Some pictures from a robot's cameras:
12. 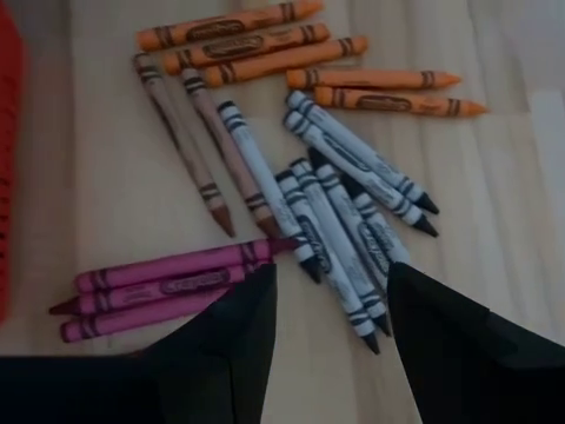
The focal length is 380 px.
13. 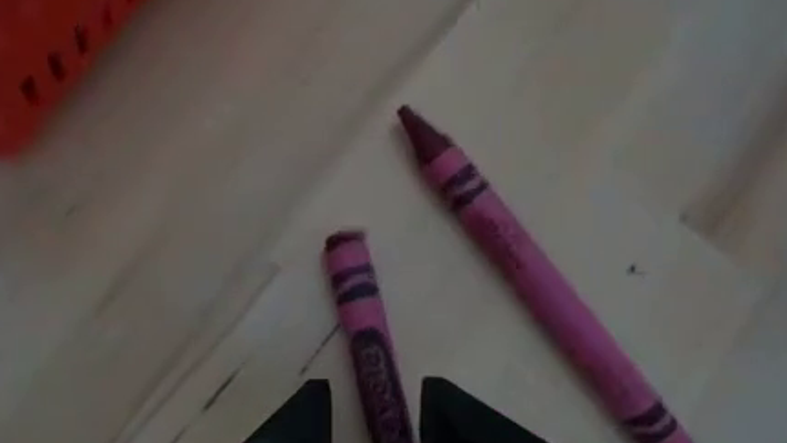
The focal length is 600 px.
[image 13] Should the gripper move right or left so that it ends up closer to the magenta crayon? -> right
